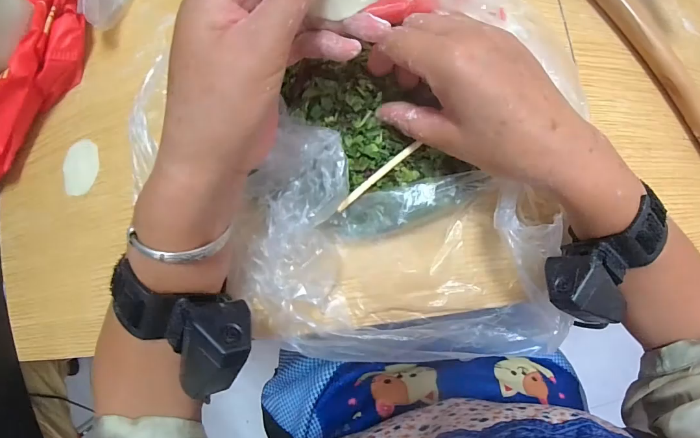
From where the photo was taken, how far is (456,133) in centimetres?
20.8

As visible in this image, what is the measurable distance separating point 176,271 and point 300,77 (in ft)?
0.462

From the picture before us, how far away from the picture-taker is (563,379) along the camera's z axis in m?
0.369

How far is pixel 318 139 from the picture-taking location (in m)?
0.232

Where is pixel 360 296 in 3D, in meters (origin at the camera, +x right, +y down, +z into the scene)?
(0.007, 0.053, 0.273)

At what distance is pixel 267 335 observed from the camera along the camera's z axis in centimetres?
26.8

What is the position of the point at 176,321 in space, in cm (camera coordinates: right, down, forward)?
(-9.9, 5.2, 20.4)

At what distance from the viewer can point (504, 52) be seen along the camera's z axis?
0.606 ft

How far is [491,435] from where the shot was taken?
193 millimetres

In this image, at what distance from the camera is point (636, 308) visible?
0.216 m

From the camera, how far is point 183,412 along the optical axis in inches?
9.14

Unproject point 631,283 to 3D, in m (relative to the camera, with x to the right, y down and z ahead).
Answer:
(0.180, 0.037, 0.209)

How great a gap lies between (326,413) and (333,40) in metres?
0.328

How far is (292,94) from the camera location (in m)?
0.253
